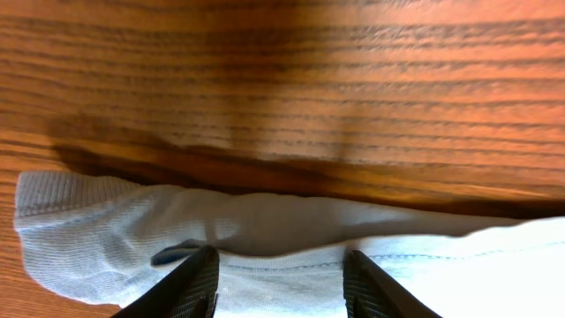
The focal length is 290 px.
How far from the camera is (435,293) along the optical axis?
0.394ft

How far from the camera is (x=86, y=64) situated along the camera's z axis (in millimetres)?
90

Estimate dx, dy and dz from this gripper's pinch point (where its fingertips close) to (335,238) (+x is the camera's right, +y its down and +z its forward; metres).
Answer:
(0.020, -0.006, 0.007)

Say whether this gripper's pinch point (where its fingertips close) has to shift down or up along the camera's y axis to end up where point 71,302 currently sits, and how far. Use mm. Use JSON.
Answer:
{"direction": "down", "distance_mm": 49}

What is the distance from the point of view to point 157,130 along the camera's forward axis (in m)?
0.101

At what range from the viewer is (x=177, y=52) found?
0.086m

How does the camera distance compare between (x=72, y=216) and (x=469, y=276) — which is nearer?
(x=72, y=216)

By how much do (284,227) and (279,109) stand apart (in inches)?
1.62

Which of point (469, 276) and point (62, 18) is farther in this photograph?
point (469, 276)

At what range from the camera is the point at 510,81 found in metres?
0.084

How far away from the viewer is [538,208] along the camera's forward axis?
0.106 m

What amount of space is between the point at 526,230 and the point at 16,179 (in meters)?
0.199

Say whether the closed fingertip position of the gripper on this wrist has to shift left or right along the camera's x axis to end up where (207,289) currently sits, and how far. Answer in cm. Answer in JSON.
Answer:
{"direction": "left", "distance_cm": 2.1}

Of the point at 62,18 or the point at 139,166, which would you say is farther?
the point at 139,166

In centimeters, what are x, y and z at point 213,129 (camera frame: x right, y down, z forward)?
(-2.4, -1.1, 9.9)

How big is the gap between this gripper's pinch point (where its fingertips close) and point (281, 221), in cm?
1.3

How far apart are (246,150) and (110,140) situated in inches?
1.99

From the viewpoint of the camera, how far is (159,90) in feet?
0.306

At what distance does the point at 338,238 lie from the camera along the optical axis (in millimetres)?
103

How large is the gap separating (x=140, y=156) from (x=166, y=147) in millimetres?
12

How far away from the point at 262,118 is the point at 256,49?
0.022 m

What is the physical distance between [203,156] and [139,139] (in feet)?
0.077

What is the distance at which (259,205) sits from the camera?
103 mm

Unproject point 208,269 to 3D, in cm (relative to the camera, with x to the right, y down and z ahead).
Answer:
(-2.2, 3.2, 8.3)

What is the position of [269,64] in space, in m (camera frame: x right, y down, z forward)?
(-0.004, -0.029, 0.087)
